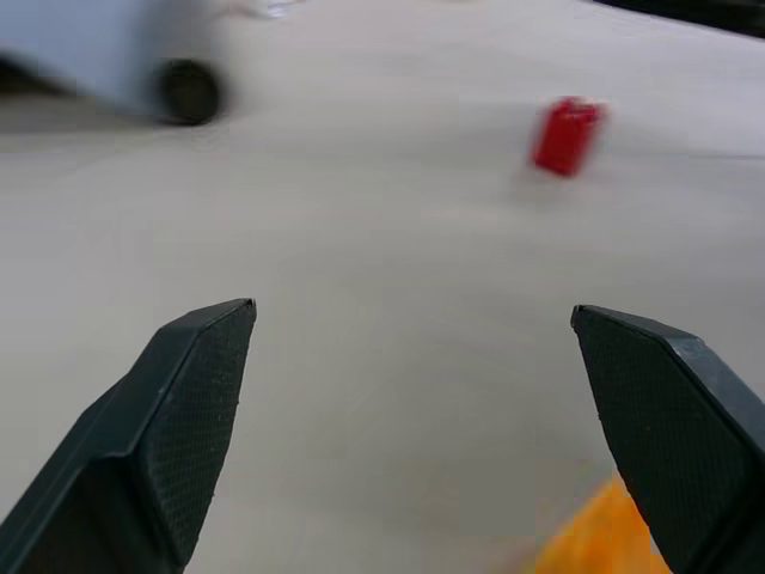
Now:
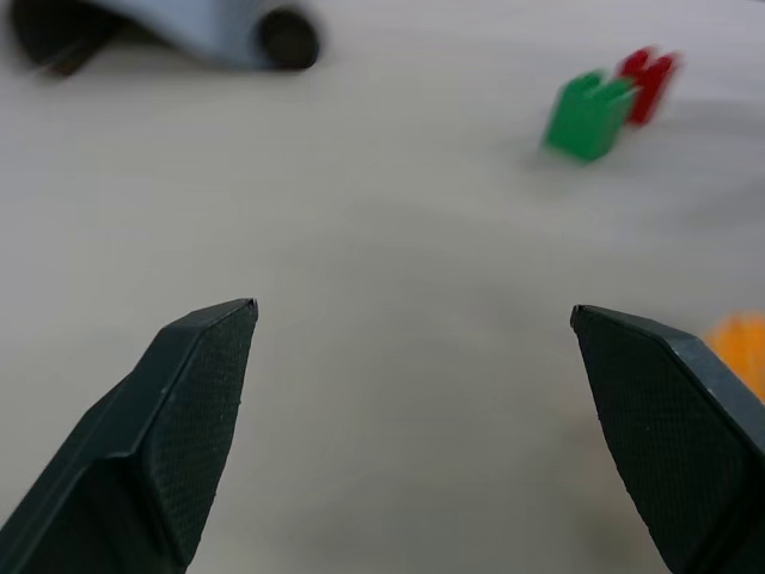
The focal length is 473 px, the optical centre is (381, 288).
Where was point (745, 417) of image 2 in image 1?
on the gripper
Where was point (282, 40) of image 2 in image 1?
[184, 94]
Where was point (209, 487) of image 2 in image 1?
on the gripper
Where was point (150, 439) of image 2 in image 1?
on the gripper
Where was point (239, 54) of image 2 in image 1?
[138, 110]
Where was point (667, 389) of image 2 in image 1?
on the gripper
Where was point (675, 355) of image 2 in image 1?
on the gripper
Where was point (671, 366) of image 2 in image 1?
on the gripper
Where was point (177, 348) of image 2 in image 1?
on the gripper
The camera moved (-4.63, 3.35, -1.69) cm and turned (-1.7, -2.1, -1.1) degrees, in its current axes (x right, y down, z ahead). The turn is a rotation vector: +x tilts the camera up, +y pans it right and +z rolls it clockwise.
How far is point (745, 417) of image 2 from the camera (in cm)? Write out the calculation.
In image 1: it moves with the camera, so can't triangulate
Depth by eye ≈ 6.1 cm
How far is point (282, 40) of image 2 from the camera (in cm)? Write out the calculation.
In image 1: (184, 94)
Lens distortion: small
Without the rotation = (184, 94) rotated by (1.7, 2.1, 1.1) degrees = (206, 77)
Shift in x = 206 − 282 = -76 px
Pixels from centre = 206 − 381 = -175 px
Depth = (focal length × move right − pixels from centre × move ahead) / shift = (473 × (-4.63) − (-175) × (-1.69)) / (-76) = (-2189.99 − 295.75) / (-76) = -2485.74 / (-76) = 32.7 cm
